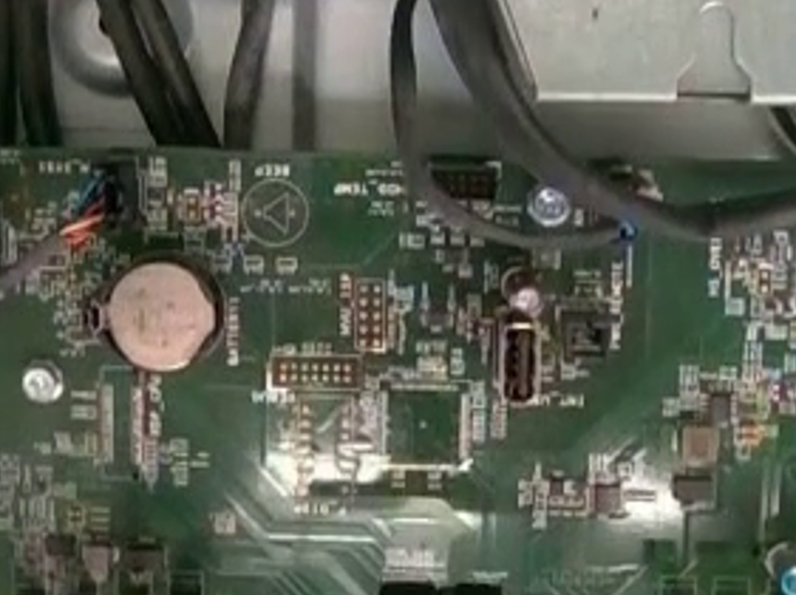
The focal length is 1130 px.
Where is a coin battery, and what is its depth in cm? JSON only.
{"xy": [160, 315], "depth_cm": 20.5}
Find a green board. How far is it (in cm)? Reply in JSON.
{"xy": [412, 437], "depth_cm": 21.1}
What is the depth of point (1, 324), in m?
0.212
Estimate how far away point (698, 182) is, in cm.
20.4
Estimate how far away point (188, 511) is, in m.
0.213
